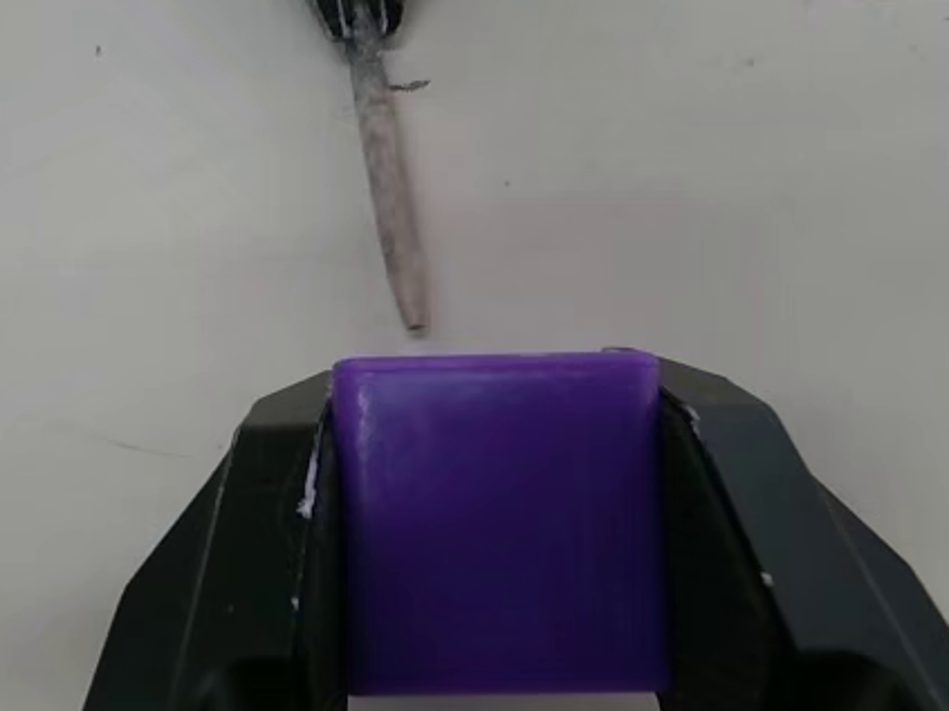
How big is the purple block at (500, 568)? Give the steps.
Physical size ≈ 2.9 cm
Edges: (494, 358), (504, 692)
Size in the image = sqrt((504 - 494)^2 + (692 - 358)^2) = 334 px
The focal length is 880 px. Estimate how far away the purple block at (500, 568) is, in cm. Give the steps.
Depth = focal length * physical size / size in the image = 880 * 2.9 / 334 = 7.6 cm
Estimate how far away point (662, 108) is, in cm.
11.5
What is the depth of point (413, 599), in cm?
7.6
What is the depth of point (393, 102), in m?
0.116
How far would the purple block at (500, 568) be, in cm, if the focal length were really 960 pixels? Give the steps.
Depth = focal length * physical size / size in the image = 960 * 2.9 / 334 = 8.3 cm
